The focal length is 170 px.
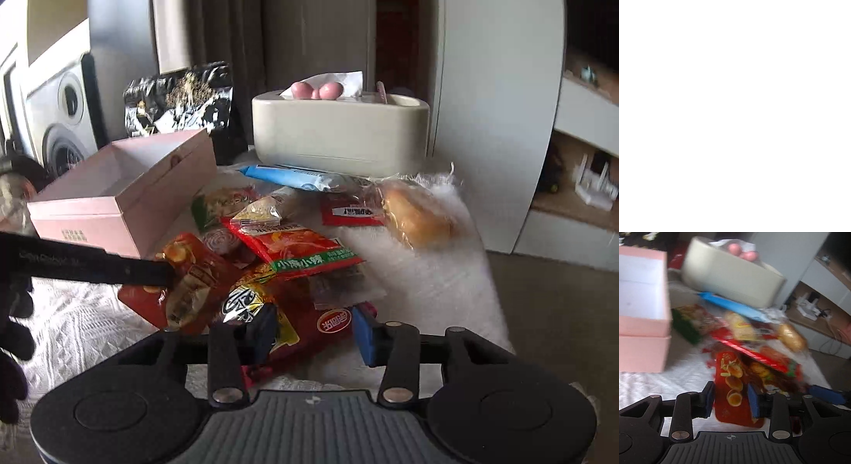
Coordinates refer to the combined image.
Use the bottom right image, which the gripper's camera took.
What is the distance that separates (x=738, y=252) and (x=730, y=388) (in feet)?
0.877

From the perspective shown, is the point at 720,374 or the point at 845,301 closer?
the point at 720,374

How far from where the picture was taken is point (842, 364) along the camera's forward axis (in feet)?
6.173

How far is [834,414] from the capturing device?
7.3 cm

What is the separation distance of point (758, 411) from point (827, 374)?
1683 millimetres

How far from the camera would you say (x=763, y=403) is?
0.354ft

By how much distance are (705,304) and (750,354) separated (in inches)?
5.56

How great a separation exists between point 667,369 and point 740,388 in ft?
0.276

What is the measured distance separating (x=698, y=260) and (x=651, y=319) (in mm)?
229

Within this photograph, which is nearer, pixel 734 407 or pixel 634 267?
pixel 734 407

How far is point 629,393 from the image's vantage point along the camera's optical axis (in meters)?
0.136

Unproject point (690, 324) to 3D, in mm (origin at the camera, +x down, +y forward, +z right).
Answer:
(-33, 228, -62)

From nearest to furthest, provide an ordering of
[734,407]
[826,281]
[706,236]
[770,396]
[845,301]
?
[770,396]
[734,407]
[706,236]
[826,281]
[845,301]

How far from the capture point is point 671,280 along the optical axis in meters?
0.322

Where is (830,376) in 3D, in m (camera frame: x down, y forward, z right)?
(0.287, 1.516, 0.961)

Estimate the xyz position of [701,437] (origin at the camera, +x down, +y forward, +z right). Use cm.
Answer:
(3.5, 6.1, -1.3)

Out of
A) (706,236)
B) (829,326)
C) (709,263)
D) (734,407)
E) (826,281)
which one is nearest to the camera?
(734,407)

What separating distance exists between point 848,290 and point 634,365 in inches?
64.63

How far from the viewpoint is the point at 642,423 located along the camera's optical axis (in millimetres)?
62

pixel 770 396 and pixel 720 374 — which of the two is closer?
pixel 770 396

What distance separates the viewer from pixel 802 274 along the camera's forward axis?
3.376 feet

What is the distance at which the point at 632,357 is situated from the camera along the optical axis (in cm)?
13.5

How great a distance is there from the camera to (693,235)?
0.632 meters
